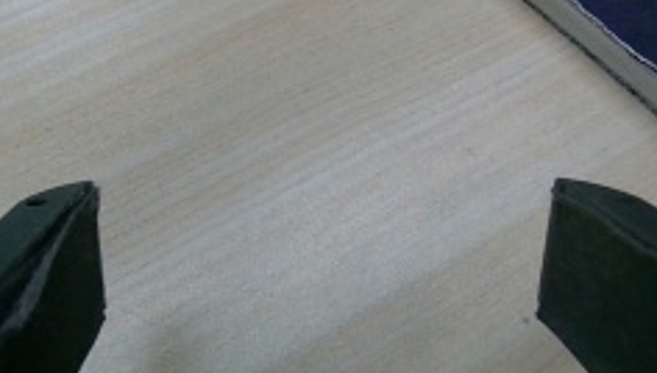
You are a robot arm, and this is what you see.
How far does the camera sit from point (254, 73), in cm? The range from the camera to point (254, 73) is 15.3 centimetres.
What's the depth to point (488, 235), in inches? Point (488, 235) lies at roughly 5.4 inches from the camera.
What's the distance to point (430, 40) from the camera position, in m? Point (430, 40) is at a depth of 0.161 metres.
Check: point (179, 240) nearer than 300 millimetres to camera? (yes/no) Yes.
